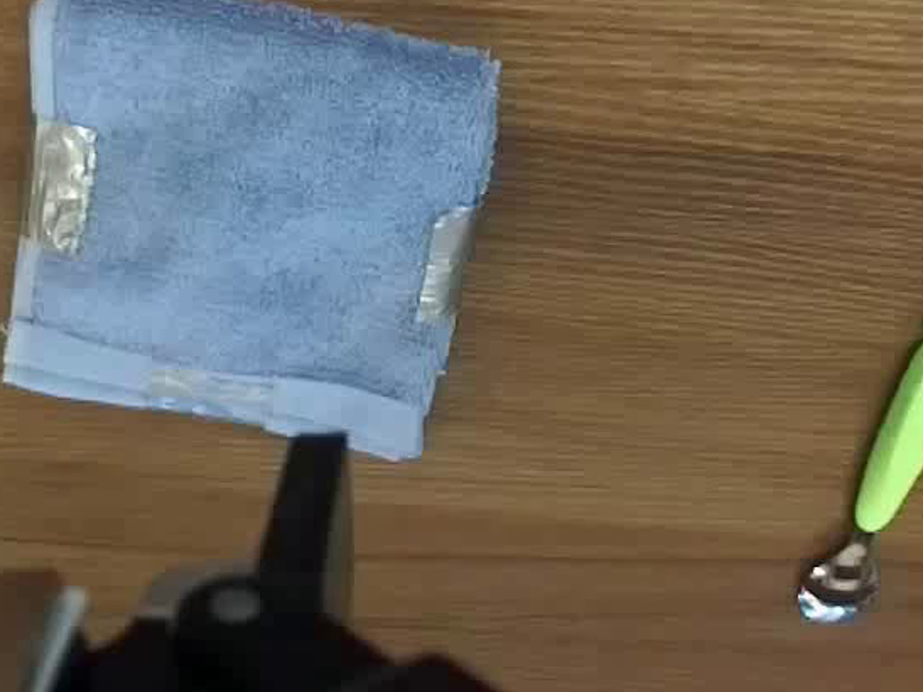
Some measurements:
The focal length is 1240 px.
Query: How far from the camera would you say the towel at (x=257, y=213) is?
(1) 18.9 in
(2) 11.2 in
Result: (1) 18.9 in
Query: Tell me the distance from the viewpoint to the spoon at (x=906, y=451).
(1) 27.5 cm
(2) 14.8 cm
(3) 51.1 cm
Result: (3) 51.1 cm
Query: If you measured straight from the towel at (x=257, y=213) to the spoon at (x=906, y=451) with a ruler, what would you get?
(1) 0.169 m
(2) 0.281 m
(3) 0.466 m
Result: (2) 0.281 m
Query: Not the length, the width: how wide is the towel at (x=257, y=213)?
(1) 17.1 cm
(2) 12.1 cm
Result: (1) 17.1 cm
